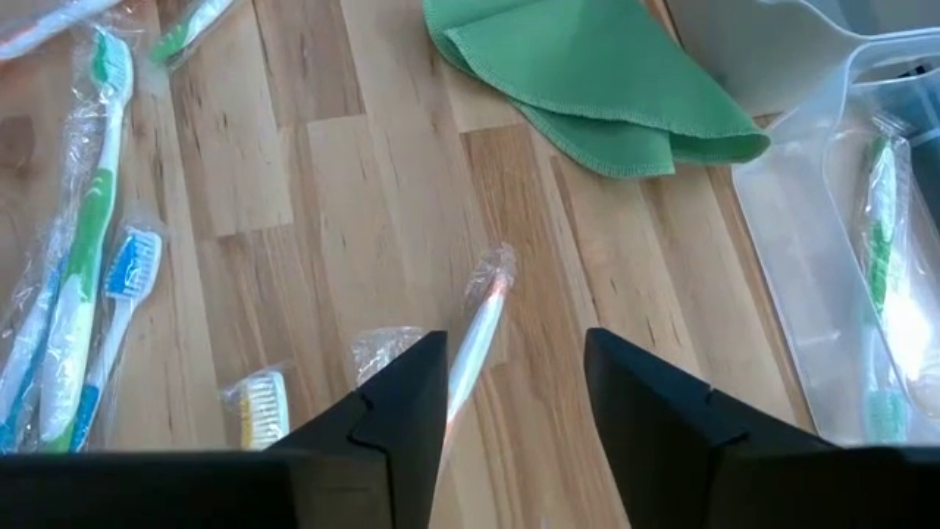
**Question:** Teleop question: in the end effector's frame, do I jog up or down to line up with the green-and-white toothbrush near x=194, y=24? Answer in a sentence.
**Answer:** To aim directly at the green-and-white toothbrush near x=194, y=24, the end effector must shift, in its own frame, up.

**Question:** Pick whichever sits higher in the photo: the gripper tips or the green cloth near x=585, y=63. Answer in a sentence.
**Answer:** The green cloth near x=585, y=63 is higher in the photo.

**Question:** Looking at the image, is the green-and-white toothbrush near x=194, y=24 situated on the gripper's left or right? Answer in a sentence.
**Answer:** Horizontally, the green-and-white toothbrush near x=194, y=24 is offset from the gripper to the left.

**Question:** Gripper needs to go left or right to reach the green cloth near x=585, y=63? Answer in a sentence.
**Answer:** With respect to the fingers, the green cloth near x=585, y=63 is located on the right.

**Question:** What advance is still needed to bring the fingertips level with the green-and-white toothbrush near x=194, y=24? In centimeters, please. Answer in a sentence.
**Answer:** The green-and-white toothbrush near x=194, y=24 lies ahead of the gripper tips, along the gripper axis, by 15.9 centimeters.

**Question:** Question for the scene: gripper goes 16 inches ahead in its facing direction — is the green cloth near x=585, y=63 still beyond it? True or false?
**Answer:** false

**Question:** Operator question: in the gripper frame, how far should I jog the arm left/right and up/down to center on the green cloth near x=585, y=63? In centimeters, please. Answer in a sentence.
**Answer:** In the end effector's frame, pointing the fingers straight at the green cloth near x=585, y=63 calls for a shift of 4.6 centimeters right and 6.7 centimeters up.

